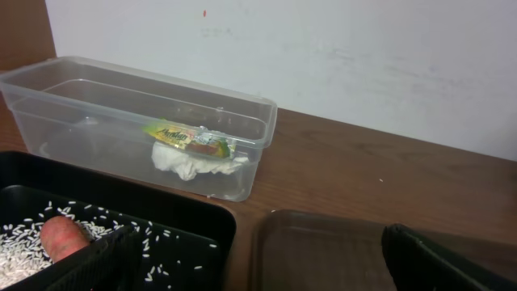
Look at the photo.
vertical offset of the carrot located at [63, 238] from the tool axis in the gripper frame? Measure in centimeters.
9 down
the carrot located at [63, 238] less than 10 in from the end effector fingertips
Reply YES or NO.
YES
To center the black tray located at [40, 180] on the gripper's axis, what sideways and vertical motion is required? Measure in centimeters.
24 to the left, then 8 down
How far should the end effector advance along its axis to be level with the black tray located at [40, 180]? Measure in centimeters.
16
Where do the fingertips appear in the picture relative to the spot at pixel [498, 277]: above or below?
above
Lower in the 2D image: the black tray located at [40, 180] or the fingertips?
the fingertips
